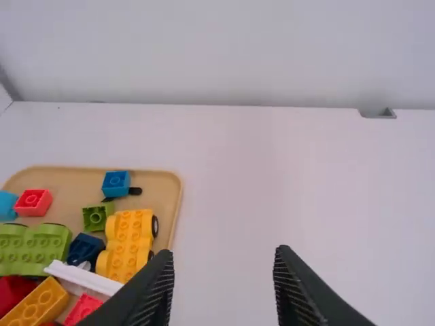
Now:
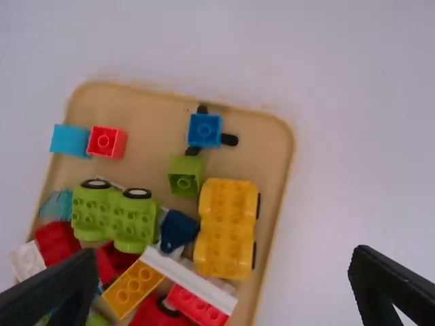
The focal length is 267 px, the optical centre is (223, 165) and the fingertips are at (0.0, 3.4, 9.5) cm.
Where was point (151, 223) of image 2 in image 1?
[61, 247]
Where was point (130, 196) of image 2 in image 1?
[46, 225]
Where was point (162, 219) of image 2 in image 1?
[71, 241]
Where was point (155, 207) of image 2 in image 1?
[67, 233]
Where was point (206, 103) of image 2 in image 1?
[119, 170]
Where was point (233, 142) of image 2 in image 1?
[138, 192]
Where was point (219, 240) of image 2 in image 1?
[121, 254]
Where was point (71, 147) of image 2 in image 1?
out of view
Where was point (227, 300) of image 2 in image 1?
[116, 286]
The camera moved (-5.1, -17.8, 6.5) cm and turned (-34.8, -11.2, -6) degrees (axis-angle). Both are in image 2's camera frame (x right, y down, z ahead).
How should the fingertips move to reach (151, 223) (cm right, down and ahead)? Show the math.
Same point in image 1: (61, 247)
Lens distortion: small
Without the rotation = (61, 247) rotated by (34.8, 11.2, 6) degrees = (125, 66)
Parallax in y = 66 - 223 = -157 px
Pixels from centre = 66 - 165 = -99 px
Depth = (focal length * move down - pixels from centre * move ahead) / parallax = (267 * (-17.8) - (-99) * 6.5) / (-157) = (-4752.6 - (-643.5)) / (-157) = -4109.1 / (-157) = 26.2 cm
Right of the camera = (x - centre x) * depth / focal length = (151 - 223) * 26.2 / 267 = -7.1 cm
Down from the camera = (y - centre y) * depth / focal length = (223 - 165) * 26.2 / 267 = 5.7 cm
Offset = (right, down, depth) - fingertips = (-7.1, 5.7, 26.2) - (0.0, 3.4, 9.5) = (-7.1, 2.3, 16.7) cm
Between the fingers? no
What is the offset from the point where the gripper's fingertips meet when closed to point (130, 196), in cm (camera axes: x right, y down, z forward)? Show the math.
Same point in image 1: (46, 225)
Lens distortion: small
Without the rotation = (46, 225) rotated by (34.8, 11.2, 6) degrees = (108, 42)
Parallax in y = 42 - 196 = -154 px
Pixels from centre = 42 - 165 = -123 px
Depth = (focal length * move down - pixels from centre * move ahead) / parallax = (267 * (-17.8) - (-123) * 6.5) / (-154) = (-4752.6 - (-799.5)) / (-154) = -3953.1 / (-154) = 25.7 cm
Right of the camera = (x - centre x) * depth / focal length = (130 - 223) * 25.7 / 267 = -9.0 cm
Down from the camera = (y - centre y) * depth / focal length = (196 - 165) * 25.7 / 267 = 3.0 cm
Offset = (right, down, depth) - fingertips = (-9.0, 3.0, 25.7) - (0.0, 3.4, 9.5) = (-9.0, -0.4, 16.2) cm
Between the fingers? no
